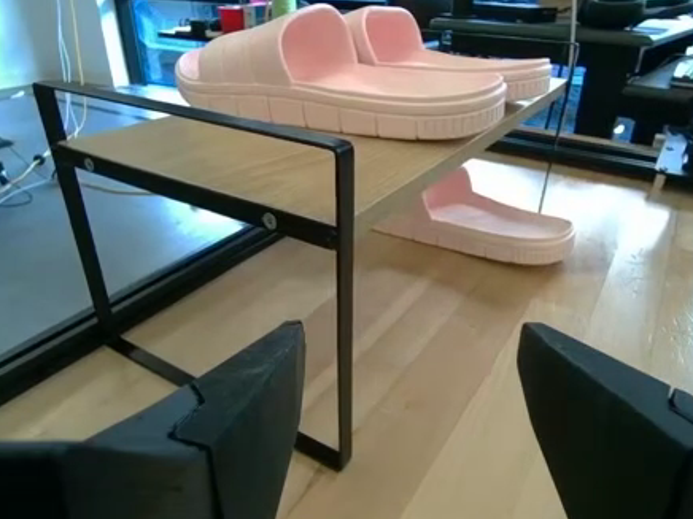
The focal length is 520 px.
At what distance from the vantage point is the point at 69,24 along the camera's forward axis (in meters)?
3.953

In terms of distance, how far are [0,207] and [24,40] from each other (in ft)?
6.336

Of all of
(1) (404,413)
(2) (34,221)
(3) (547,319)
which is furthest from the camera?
(2) (34,221)

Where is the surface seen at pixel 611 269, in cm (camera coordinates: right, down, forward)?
(23.8, 0.9, 45.1)

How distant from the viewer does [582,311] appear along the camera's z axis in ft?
1.295

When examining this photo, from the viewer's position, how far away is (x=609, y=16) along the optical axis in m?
0.862

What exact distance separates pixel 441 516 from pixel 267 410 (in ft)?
0.676

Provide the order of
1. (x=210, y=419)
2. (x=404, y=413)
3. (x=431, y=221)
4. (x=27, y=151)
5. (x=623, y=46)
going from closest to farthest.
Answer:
(x=210, y=419)
(x=404, y=413)
(x=431, y=221)
(x=623, y=46)
(x=27, y=151)

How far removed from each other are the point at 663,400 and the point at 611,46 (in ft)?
3.180

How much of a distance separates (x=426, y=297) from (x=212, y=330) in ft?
0.549

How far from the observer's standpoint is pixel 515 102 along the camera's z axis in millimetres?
340

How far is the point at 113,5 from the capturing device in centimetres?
413.0

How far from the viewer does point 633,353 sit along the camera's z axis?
0.349 m

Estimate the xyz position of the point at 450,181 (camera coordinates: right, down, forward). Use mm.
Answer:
(113, -84, 549)

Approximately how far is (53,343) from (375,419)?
216 mm

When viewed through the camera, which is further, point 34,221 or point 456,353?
point 34,221

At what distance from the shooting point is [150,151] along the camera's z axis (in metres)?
0.277

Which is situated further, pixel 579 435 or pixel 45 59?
pixel 45 59

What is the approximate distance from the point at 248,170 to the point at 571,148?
0.616m

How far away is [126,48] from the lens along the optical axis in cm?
422.8

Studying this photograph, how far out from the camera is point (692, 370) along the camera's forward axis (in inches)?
13.10

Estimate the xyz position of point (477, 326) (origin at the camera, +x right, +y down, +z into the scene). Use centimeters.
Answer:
(9.8, 5.0, 38.1)

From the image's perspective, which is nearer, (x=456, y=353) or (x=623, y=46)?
(x=456, y=353)
